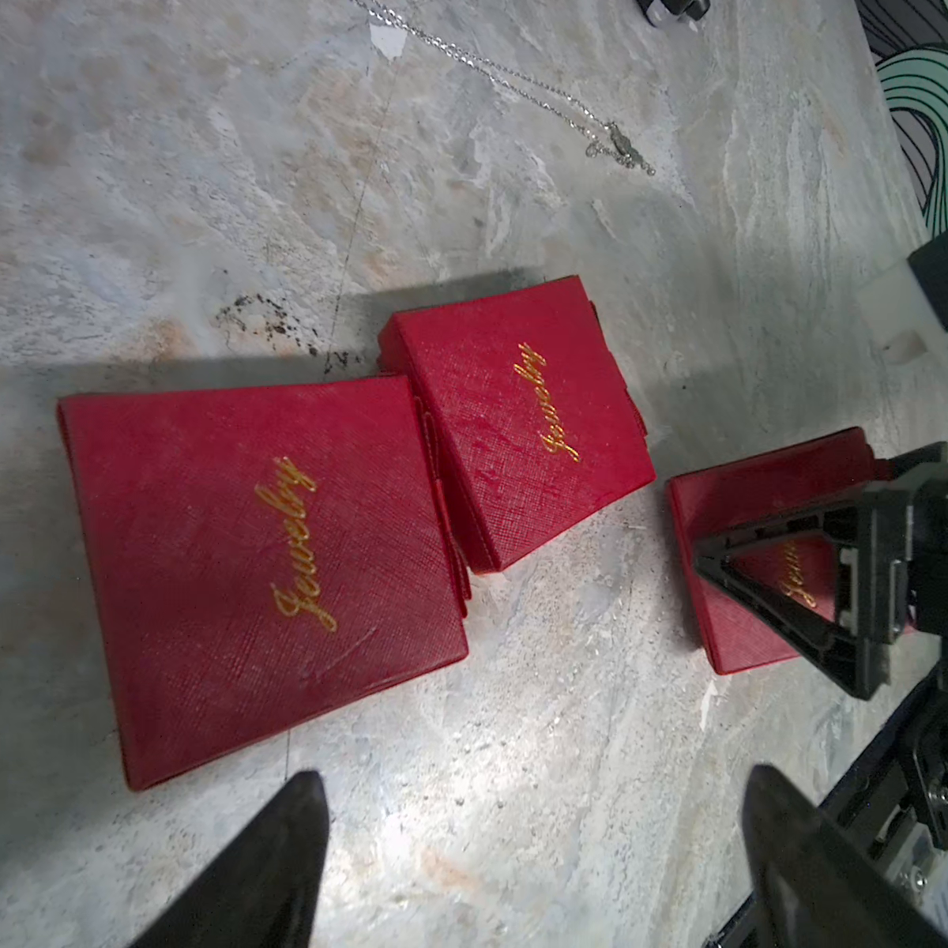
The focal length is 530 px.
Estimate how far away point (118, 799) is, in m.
0.141
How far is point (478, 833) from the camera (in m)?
0.190
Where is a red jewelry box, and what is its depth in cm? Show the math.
Position in the image: (509, 366)
Endpoints: (472, 301), (569, 526)
Apparent size = sqrt((569 - 472)^2 + (526 - 301)^2) = 245 px
Real size ≈ 8.3 cm
Distance from the camera = focal length * real size / apparent size = 530 * 8.3 / 245 = 18.0 cm
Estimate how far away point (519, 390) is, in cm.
19.2
